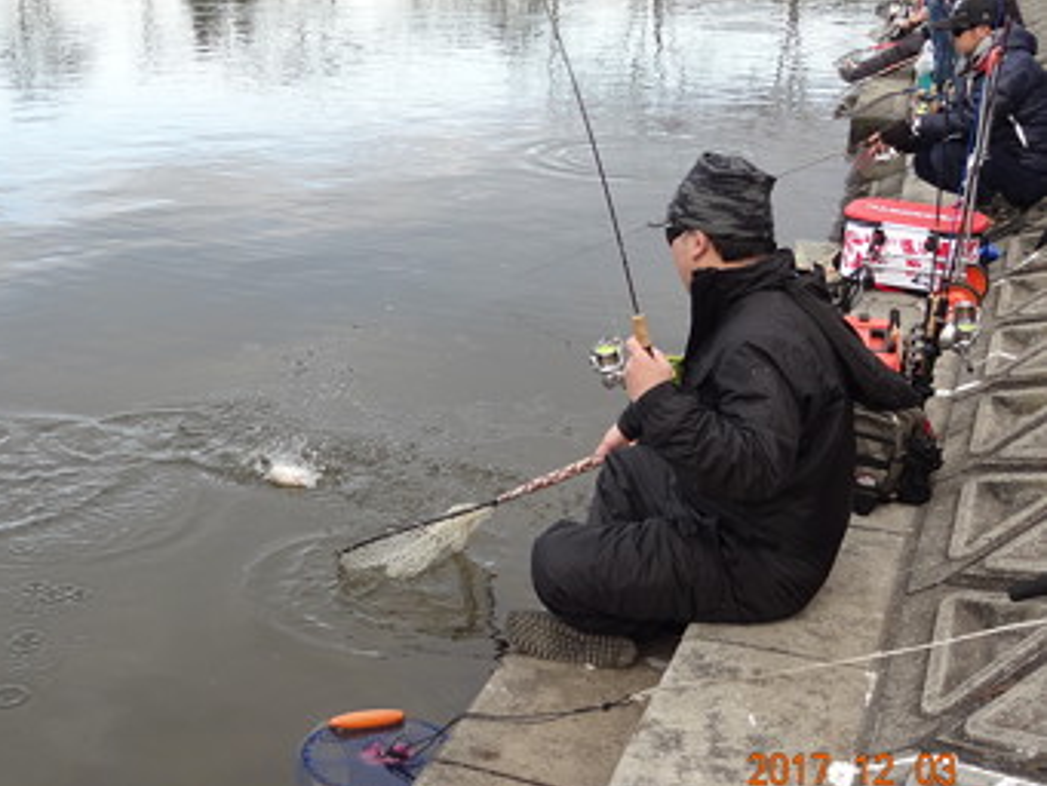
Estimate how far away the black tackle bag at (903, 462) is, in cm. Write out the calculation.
Opposite edges: (861, 408), (861, 515)
True size ≈ 34.9 cm
Apparent size = 515 - 408 = 107 px
Focal length ≈ 1350 px
Depth = focal length · true size / apparent size = 1350 · 34.9 / 107 = 440.3 cm
